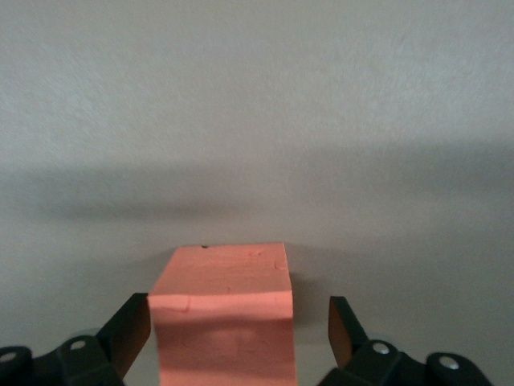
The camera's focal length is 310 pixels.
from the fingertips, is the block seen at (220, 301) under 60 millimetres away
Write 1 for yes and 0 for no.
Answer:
1
